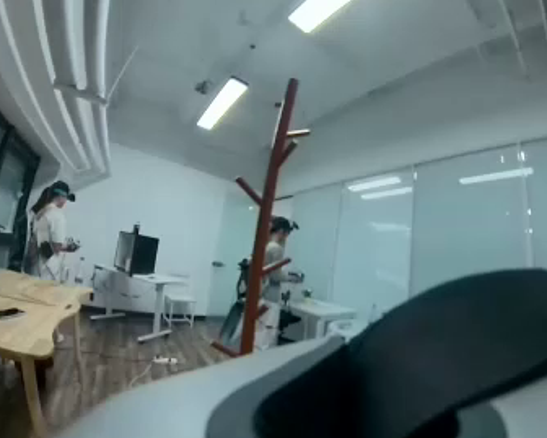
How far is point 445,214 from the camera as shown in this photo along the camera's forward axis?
2.03 m

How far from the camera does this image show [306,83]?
3074 millimetres

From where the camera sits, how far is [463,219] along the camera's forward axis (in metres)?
1.86

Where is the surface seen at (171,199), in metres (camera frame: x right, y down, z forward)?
(-1.754, -0.330, 4.289)

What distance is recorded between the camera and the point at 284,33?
233.2 centimetres

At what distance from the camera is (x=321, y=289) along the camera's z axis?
325.4 cm

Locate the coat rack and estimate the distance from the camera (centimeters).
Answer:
(262, 238), 65.3 centimeters

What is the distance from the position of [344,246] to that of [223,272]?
2.45m

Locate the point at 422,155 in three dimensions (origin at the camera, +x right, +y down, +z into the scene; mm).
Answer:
(1653, -745, 2387)

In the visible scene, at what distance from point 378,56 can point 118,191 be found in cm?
417.7

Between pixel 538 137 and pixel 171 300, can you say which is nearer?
pixel 538 137

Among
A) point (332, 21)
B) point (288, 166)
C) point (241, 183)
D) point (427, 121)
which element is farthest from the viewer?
point (288, 166)

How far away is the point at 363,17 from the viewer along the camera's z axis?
1.88 metres

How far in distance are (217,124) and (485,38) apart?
4.36m

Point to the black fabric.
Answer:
[472, 342]

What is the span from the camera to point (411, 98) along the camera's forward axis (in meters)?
2.66

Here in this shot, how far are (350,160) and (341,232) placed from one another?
1.07m

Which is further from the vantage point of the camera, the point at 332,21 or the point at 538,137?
the point at 332,21

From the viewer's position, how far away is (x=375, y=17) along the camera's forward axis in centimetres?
183.8
